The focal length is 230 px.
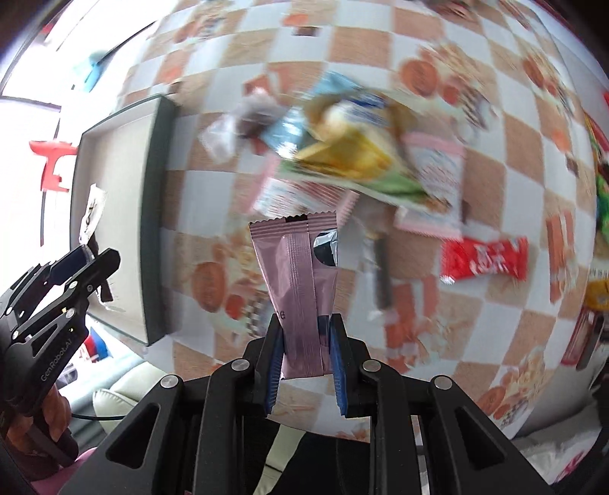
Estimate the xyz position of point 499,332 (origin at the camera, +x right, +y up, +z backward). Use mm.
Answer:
(254, -97, -220)

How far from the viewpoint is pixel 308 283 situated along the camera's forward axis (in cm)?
10.0

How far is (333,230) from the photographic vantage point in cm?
9.8

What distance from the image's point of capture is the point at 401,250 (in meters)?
0.23

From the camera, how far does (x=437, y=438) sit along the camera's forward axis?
0.04m

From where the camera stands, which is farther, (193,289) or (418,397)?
(193,289)

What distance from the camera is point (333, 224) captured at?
9.8 centimetres

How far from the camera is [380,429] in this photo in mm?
47

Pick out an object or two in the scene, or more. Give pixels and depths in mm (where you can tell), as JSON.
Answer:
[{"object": "long pink sachet", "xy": [300, 274], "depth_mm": 99}, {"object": "red bar", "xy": [483, 259]}, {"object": "tray", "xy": [153, 228]}]

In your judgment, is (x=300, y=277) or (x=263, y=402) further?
(x=300, y=277)

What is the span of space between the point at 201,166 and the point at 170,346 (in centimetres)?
28.6

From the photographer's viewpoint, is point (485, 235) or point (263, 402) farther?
point (485, 235)

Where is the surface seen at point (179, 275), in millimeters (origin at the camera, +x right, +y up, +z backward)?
(-181, -23, -298)

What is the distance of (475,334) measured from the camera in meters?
0.23

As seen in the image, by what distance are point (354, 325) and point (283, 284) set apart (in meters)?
0.18

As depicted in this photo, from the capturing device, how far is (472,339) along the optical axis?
9.04 inches

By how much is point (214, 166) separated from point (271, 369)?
0.27 metres

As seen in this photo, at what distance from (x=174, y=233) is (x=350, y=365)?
0.991ft
